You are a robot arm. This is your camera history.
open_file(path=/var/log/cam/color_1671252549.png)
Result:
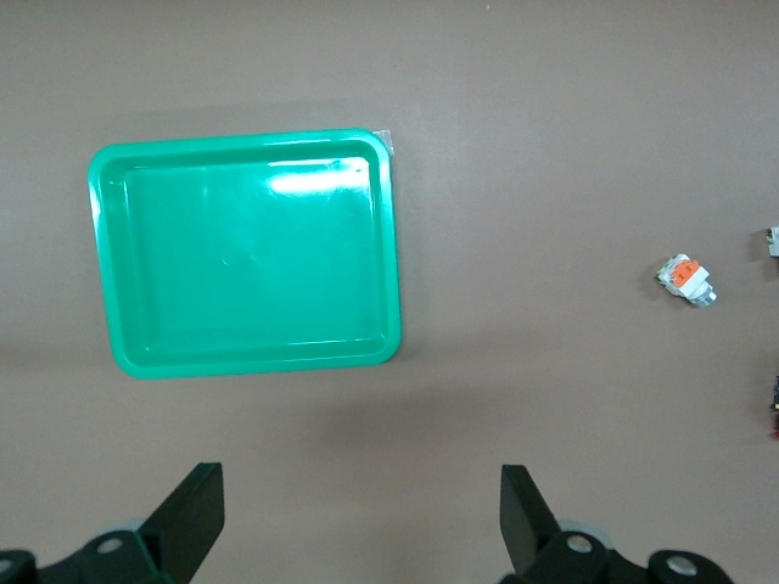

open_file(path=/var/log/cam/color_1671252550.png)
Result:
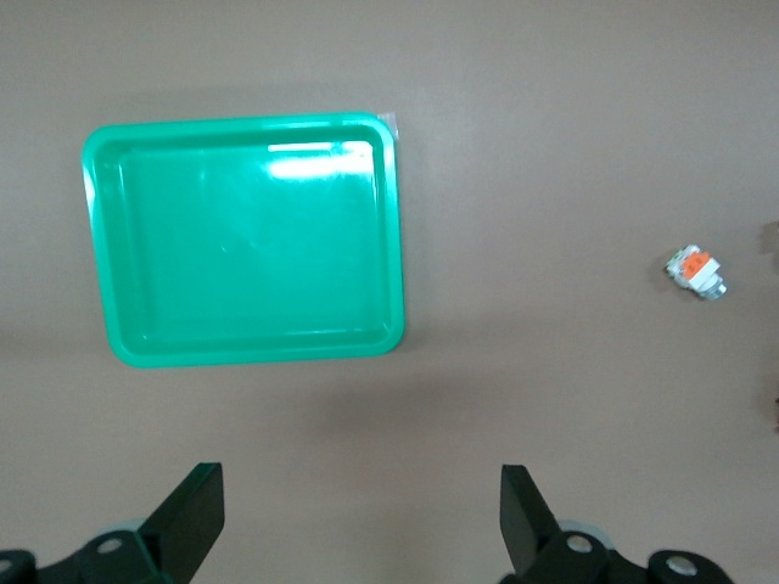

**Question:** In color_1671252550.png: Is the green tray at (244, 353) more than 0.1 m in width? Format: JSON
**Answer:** {"answer": true}

